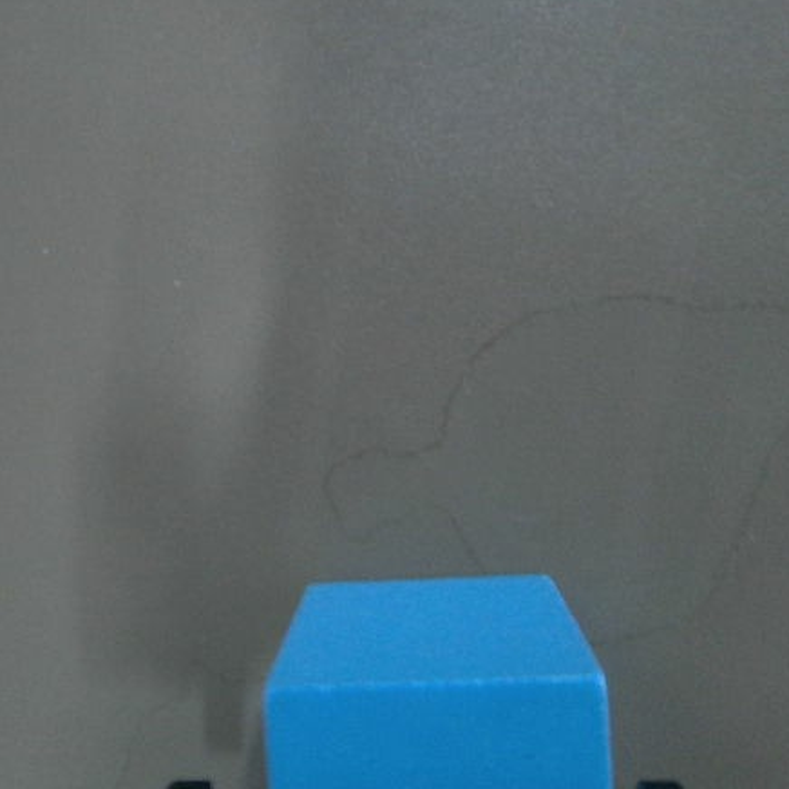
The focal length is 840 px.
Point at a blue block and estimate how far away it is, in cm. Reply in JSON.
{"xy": [458, 681], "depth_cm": 11.5}
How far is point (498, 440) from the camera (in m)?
0.174
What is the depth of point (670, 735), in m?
0.172
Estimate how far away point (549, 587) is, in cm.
15.7
